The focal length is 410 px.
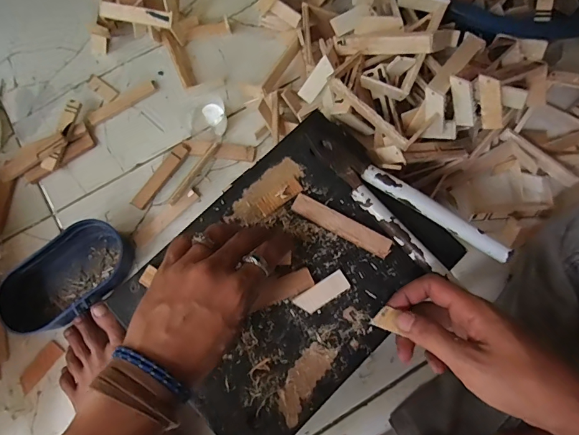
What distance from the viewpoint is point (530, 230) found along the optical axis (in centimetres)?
51.0

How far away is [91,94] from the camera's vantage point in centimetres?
56.1

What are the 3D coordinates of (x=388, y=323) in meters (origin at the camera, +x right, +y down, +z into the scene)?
(0.082, 0.088, 0.337)

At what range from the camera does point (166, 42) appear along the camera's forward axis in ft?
1.821

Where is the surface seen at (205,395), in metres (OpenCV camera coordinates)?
(-0.074, 0.157, 0.359)

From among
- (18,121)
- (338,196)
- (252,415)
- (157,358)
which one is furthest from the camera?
(18,121)

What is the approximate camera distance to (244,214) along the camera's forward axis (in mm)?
391

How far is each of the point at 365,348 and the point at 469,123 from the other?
0.790 feet

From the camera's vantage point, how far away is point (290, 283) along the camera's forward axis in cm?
37.1

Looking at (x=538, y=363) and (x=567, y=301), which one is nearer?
(x=538, y=363)

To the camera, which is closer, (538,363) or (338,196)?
(538,363)

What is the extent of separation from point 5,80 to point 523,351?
68.9cm

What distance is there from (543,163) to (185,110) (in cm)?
46.3

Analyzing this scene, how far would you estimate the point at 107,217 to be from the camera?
1.723 ft

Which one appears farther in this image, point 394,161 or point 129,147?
point 129,147

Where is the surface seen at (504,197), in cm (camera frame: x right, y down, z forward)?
(28.4, -2.6, 53.7)

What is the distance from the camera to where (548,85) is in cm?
43.7

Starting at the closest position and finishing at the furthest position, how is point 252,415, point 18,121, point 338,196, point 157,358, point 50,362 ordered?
point 157,358
point 252,415
point 338,196
point 50,362
point 18,121

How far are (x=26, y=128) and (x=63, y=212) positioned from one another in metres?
0.132

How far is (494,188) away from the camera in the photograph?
0.535 metres

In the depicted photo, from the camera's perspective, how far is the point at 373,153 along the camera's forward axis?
42.7 cm

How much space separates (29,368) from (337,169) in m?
0.435

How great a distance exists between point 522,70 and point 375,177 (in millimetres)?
196
